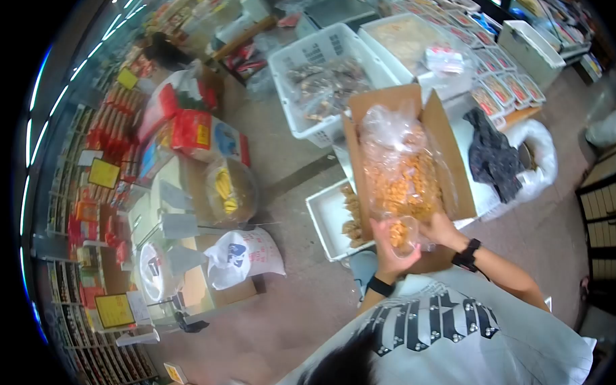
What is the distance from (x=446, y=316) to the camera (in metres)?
0.183

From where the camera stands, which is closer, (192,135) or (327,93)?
(327,93)

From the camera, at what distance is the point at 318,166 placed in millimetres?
1555

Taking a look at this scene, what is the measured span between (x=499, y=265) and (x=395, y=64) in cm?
62.3

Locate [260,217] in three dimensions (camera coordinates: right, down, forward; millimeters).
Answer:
(-398, 206, 1688)

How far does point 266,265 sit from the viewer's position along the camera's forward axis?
1366mm

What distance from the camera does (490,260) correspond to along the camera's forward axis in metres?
0.258

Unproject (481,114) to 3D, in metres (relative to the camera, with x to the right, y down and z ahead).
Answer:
(0.587, -0.283, 0.493)

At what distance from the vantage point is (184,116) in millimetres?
1259

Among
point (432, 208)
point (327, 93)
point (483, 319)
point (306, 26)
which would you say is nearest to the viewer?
point (483, 319)

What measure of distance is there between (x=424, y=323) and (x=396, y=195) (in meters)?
0.436

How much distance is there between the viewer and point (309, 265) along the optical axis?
4.851 feet

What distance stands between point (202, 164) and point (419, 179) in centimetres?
138.5

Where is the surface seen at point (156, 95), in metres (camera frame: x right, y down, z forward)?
(-1.286, -0.797, 1.238)

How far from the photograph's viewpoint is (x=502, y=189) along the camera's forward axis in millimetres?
436

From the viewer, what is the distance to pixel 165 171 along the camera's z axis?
3.921ft

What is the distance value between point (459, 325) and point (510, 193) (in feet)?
1.826

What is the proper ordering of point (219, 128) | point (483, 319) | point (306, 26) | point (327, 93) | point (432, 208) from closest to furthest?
point (483, 319), point (432, 208), point (327, 93), point (306, 26), point (219, 128)

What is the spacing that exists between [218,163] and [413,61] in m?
1.384

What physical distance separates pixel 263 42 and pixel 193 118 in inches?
32.16

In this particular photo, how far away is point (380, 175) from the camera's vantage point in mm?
597

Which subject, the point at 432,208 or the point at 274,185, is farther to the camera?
the point at 274,185

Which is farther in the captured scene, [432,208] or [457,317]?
[432,208]
